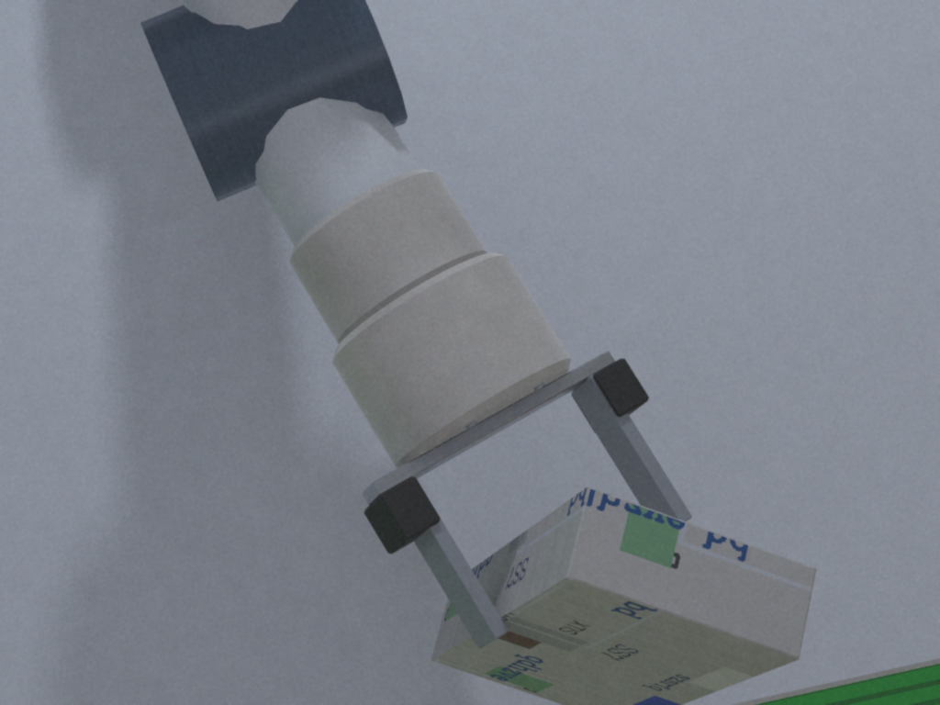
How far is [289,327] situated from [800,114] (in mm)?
273

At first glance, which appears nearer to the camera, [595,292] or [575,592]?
[575,592]

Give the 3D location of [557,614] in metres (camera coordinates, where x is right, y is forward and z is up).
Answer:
(0.033, 0.745, -0.099)

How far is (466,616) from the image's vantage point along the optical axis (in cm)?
78.0

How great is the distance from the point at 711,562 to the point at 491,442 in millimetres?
240

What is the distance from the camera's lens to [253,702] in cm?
92.0

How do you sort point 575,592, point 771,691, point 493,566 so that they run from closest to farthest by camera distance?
point 575,592 → point 493,566 → point 771,691

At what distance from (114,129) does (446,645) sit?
0.32 m

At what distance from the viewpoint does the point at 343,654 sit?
0.93 m

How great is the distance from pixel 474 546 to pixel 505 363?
0.618 ft

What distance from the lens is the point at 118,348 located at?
3.143ft

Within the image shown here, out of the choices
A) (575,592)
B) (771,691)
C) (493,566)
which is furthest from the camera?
(771,691)

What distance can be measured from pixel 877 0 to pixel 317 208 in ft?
1.16

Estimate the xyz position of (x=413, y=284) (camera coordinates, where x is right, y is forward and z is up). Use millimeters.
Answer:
(-22, 778, 27)

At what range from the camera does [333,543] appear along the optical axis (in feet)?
3.07

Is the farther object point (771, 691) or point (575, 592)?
point (771, 691)

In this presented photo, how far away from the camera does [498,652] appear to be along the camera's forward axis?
32.05 inches

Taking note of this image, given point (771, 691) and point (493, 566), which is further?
point (771, 691)

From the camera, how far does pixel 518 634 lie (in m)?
0.78

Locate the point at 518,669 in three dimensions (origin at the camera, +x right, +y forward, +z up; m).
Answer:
(0.020, 0.831, -0.133)

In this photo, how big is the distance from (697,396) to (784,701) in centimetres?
74.6

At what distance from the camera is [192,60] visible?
78.6 cm

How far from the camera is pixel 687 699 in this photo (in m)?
0.81
